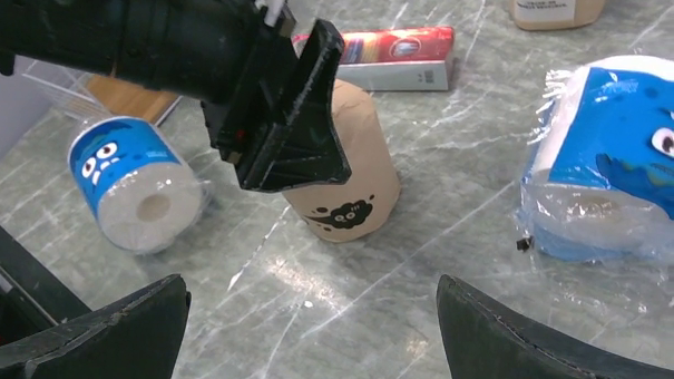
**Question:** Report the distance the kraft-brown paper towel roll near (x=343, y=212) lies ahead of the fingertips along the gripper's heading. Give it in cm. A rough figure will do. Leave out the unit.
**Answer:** 18

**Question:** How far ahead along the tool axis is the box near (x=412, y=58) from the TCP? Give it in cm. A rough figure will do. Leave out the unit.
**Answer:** 36

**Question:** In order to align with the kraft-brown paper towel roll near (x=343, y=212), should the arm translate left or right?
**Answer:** right

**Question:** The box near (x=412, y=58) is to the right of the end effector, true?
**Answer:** yes

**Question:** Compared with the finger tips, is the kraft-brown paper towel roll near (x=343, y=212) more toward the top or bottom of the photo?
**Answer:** top

